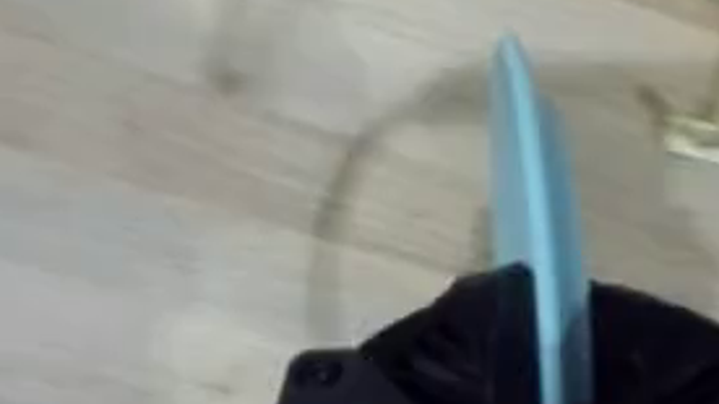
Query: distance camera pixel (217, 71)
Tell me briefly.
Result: It's 16.3 inches away.
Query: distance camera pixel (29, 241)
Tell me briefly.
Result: It's 16.8 inches away.
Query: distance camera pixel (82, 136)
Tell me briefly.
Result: It's 16.6 inches away.
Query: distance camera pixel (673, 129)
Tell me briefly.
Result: It's 15.4 inches away.
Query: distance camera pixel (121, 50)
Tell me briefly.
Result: It's 16.4 inches away.
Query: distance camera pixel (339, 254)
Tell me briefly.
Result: It's 16.4 inches away.
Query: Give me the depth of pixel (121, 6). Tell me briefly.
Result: That's 16.4 inches.
